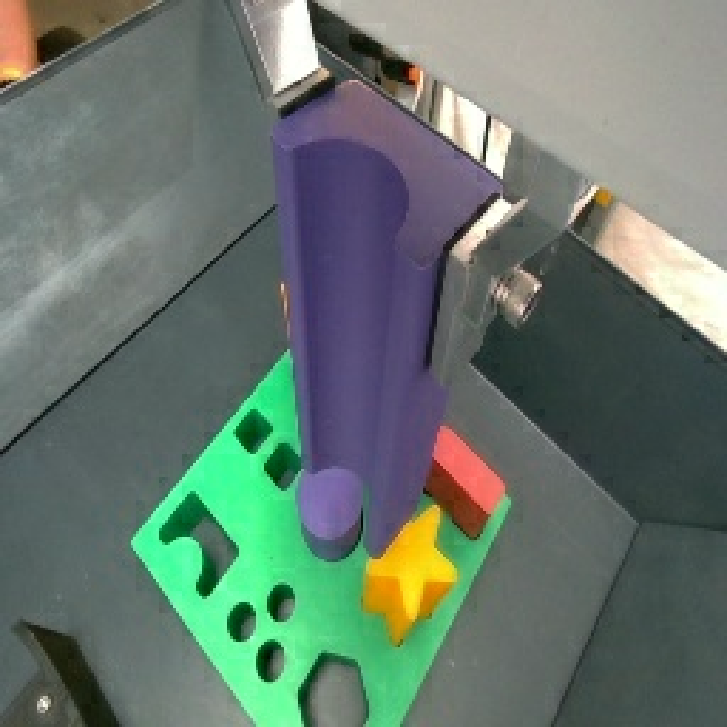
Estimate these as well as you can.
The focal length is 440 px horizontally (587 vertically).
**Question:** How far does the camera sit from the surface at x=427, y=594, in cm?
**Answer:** 27.8

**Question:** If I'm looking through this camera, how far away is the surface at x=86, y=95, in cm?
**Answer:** 46.8

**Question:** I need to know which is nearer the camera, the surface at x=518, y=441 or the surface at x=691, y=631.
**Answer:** surface at x=691, y=631

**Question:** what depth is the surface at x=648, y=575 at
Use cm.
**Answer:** 38.7

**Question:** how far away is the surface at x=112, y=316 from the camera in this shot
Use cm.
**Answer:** 48.3

